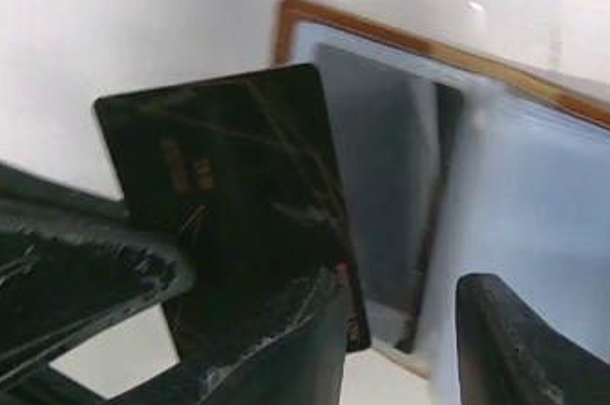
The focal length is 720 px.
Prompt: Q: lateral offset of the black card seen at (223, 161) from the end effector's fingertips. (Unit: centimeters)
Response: Left by 4.3cm

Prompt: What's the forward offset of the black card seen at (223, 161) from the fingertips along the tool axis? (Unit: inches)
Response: Around 1.4in

